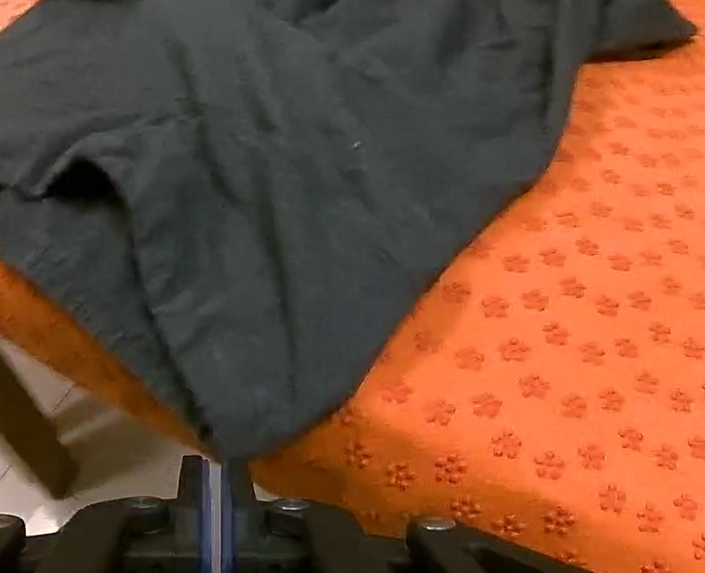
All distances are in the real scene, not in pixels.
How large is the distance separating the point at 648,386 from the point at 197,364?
18.9 centimetres

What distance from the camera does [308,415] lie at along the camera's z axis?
0.243 m

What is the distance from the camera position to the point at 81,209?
0.293 meters

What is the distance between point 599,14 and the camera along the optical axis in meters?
0.414

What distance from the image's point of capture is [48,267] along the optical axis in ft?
0.904

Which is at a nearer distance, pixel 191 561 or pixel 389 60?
pixel 191 561

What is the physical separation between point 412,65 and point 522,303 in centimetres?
16.9

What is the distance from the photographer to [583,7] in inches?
15.95

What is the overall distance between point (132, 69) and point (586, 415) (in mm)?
306

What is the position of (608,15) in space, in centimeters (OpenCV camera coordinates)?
(18.5, -18.5, 41.3)

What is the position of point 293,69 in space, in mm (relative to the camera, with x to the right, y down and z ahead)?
(-30, -123, 365)

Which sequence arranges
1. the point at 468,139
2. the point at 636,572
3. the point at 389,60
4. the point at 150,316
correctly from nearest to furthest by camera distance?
1. the point at 636,572
2. the point at 150,316
3. the point at 468,139
4. the point at 389,60

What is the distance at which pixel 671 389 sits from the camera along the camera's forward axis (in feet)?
0.865

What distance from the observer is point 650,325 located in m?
0.285

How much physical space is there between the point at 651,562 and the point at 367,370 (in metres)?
0.137

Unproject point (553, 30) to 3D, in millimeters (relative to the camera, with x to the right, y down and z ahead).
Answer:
(140, -168, 409)

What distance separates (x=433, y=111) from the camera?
35.1cm

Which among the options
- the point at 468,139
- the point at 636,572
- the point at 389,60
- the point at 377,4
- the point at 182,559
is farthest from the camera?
the point at 377,4

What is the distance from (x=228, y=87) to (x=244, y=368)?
170 millimetres

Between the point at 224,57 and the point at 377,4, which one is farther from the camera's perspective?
the point at 377,4

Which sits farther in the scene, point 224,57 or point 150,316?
point 224,57

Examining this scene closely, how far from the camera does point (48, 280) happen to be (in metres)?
0.273

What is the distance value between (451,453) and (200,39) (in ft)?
0.928
